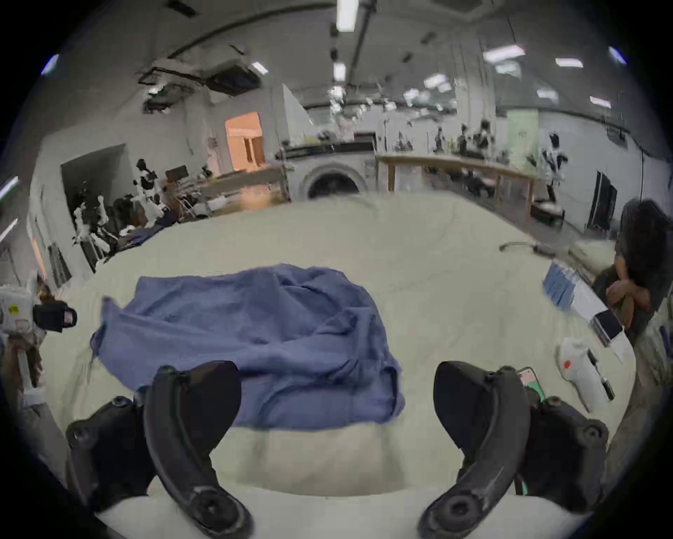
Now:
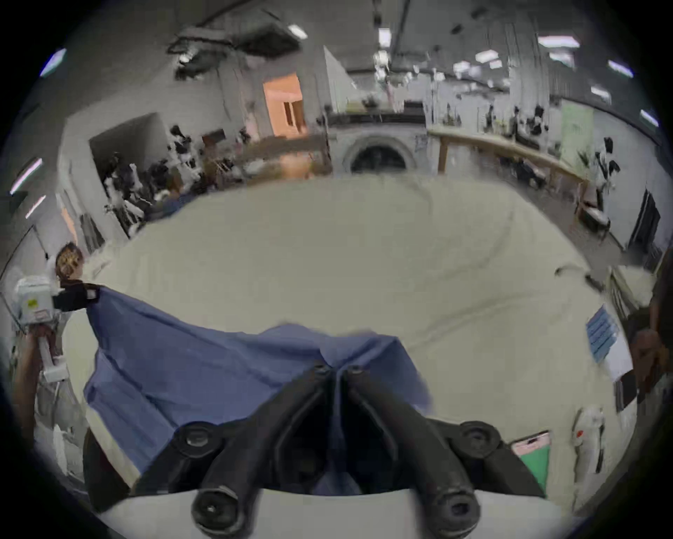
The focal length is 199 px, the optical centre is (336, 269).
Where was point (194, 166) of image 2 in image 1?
[158, 202]
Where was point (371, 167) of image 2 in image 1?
[326, 194]
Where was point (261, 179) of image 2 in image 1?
[224, 212]
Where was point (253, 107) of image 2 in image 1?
[215, 143]
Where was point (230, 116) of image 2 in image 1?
[193, 152]
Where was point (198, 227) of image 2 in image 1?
[168, 251]
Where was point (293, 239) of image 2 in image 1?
[259, 250]
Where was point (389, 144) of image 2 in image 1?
[342, 172]
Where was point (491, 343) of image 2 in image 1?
[446, 303]
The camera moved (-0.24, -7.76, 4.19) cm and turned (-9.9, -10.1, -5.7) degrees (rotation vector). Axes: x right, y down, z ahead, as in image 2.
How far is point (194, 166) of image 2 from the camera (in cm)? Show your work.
Match in image 1: (158, 202)
Lens distortion: too large to triangulate
Estimated depth ~ 272.3 cm
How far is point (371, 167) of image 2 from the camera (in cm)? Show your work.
Match in image 1: (326, 194)
Lens distortion: too large to triangulate
Estimated depth ~ 113.4 cm
